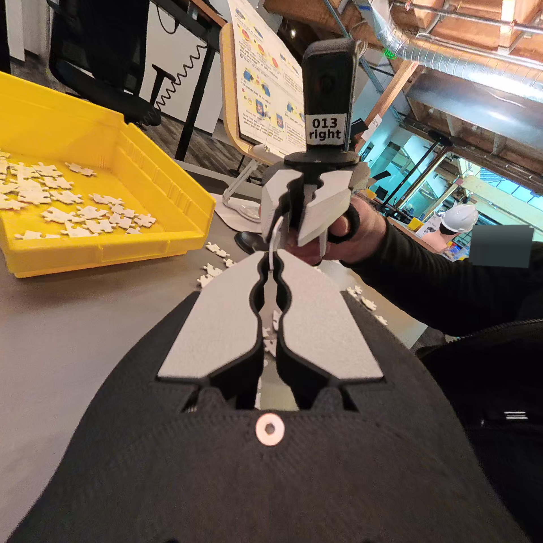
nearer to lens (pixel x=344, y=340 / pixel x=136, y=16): pixel x=344, y=340
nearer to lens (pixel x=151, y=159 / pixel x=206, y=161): pixel x=151, y=159
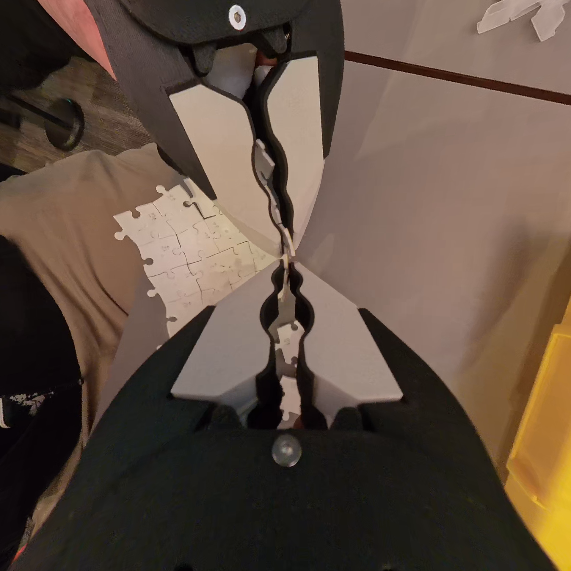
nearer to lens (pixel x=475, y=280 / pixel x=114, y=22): pixel x=114, y=22
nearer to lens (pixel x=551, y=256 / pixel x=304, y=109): pixel x=304, y=109
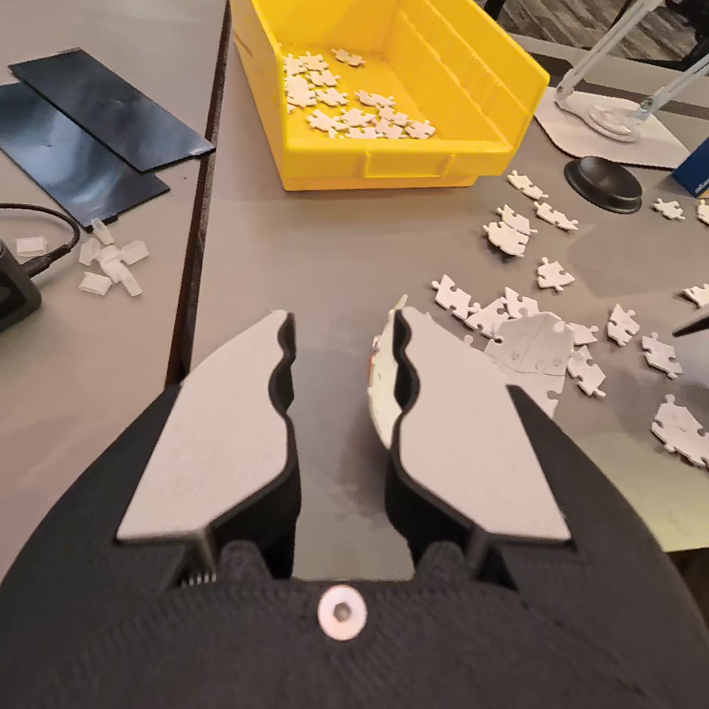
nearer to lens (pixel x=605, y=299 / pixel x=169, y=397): pixel x=169, y=397
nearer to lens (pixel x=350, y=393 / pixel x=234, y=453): pixel x=234, y=453
